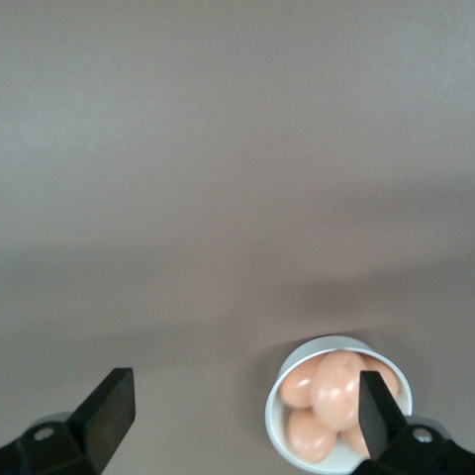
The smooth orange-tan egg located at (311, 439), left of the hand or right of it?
The answer is right.
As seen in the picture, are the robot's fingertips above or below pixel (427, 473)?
The robot's fingertips appear above pixel (427, 473) in the picture.
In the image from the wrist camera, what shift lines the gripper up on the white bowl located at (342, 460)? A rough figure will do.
Approximately 7 centimetres right and 16 centimetres down.
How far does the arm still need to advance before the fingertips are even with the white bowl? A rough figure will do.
16 centimetres.
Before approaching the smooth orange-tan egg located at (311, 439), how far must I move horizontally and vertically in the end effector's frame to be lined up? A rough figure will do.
You'd move 4 centimetres right and 13 centimetres down.
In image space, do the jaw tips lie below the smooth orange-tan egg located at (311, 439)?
No.
